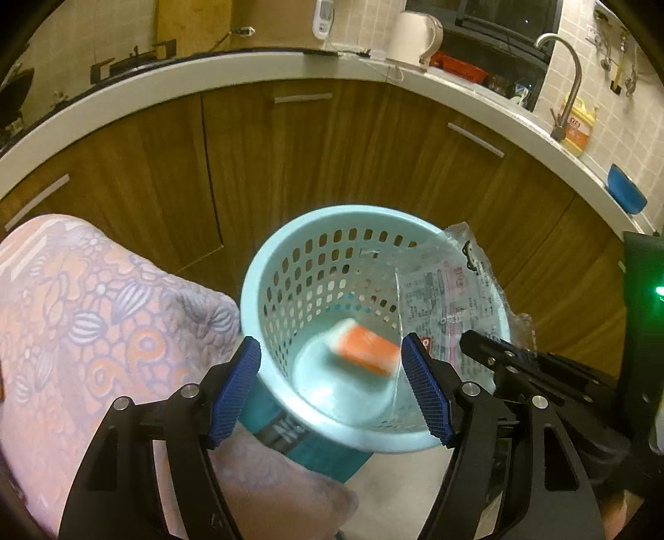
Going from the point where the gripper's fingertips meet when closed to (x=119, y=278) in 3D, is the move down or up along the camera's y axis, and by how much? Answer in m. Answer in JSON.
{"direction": "up", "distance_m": 0.032}

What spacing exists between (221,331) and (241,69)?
0.369m

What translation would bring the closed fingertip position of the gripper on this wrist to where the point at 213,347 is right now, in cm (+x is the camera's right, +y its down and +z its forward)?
(-10.0, 2.7, 6.4)

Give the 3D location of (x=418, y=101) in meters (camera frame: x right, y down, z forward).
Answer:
(0.204, -0.408, 0.474)

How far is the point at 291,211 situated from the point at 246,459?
58.2cm

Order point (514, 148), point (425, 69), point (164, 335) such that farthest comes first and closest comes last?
point (425, 69) → point (514, 148) → point (164, 335)

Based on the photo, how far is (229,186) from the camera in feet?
1.442

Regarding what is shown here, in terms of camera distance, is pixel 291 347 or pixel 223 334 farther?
pixel 291 347

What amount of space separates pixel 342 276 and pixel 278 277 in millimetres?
128

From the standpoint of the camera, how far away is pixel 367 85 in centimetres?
47.4

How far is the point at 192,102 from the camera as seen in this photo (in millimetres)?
271

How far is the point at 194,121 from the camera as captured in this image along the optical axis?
29.7cm

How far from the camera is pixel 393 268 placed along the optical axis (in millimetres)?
355

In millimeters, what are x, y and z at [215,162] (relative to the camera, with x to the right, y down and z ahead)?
(-204, -197, 379)

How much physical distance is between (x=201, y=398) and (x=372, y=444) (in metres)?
0.123

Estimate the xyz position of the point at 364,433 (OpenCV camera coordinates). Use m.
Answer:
(0.021, 0.106, 0.146)

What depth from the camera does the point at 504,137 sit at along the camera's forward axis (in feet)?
1.233

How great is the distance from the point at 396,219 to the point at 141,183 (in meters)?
0.385

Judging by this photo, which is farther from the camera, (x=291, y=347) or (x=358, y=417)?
(x=291, y=347)

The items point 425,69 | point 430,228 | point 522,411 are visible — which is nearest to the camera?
point 522,411

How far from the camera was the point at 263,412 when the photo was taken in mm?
361

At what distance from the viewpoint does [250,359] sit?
0.352 feet

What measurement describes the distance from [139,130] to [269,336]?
0.338 m

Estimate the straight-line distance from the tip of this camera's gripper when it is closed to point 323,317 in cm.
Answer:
28.4

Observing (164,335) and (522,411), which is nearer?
(522,411)

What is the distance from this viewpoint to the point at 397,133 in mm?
566

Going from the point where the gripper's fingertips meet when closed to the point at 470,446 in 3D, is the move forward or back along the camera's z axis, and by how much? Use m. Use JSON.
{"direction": "back", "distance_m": 0.081}
